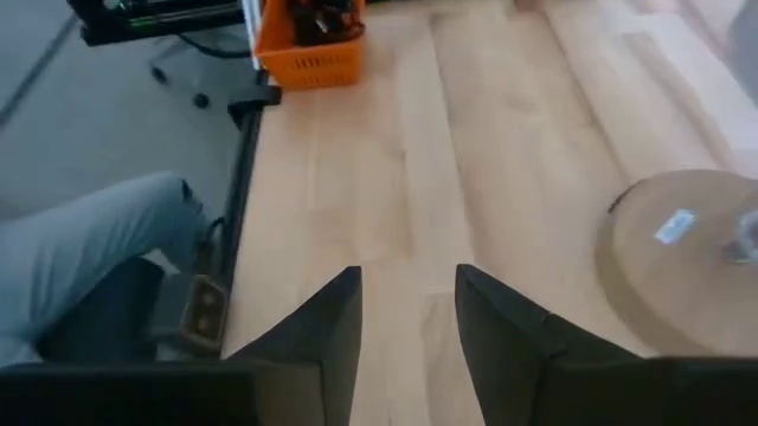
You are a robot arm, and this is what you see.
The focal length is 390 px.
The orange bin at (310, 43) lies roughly 0.365 meters from the fingertips.
